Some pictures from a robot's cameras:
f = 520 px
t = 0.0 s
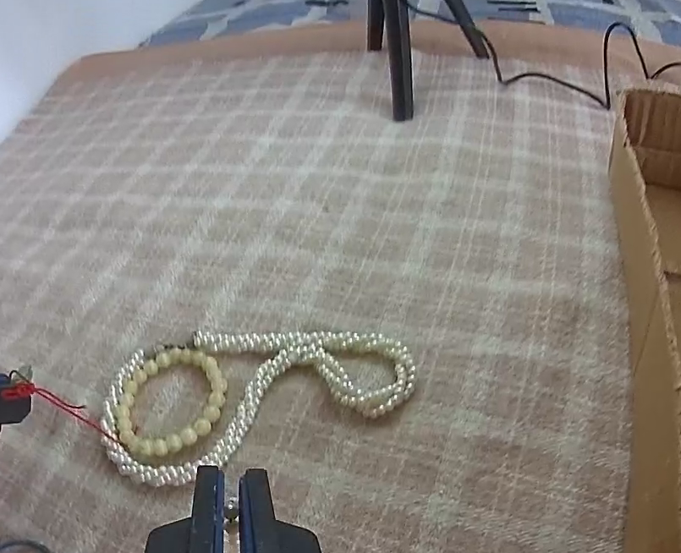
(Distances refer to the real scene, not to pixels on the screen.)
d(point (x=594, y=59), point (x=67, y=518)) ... 0.538 metres
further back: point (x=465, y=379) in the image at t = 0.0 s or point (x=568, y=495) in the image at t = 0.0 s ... Point (x=465, y=379) in the image at t = 0.0 s
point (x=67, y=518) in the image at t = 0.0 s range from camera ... 0.202 metres
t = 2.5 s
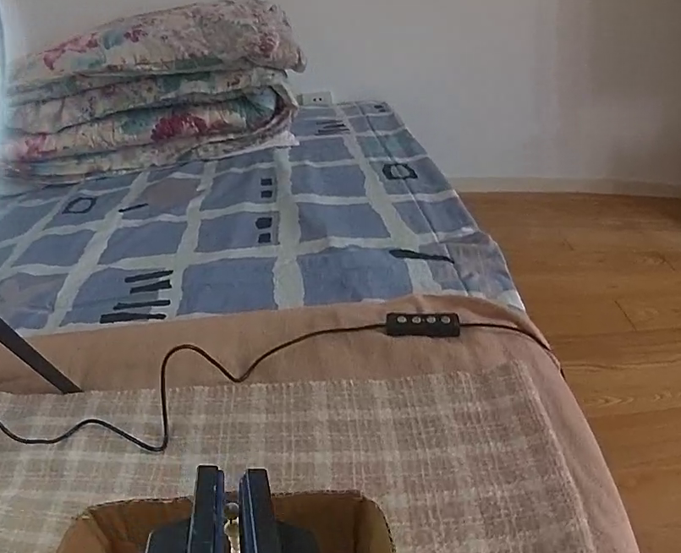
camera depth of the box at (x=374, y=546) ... 0.246 metres
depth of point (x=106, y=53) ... 0.877 metres
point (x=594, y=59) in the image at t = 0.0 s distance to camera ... 0.419 metres
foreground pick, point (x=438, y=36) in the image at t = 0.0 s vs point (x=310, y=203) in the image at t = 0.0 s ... Point (x=310, y=203) in the image at t = 0.0 s
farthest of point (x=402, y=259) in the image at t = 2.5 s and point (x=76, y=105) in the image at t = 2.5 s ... Point (x=76, y=105) in the image at t = 2.5 s
